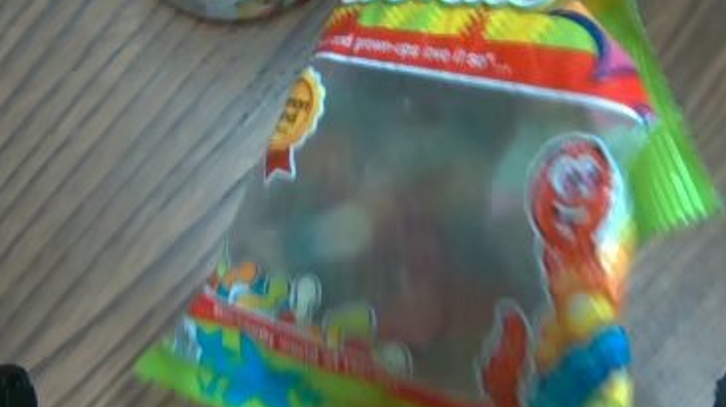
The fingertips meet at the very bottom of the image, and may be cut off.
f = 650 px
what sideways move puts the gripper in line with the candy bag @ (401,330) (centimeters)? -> 0.8 right
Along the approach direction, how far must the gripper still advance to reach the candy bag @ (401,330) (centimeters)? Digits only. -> 3.7
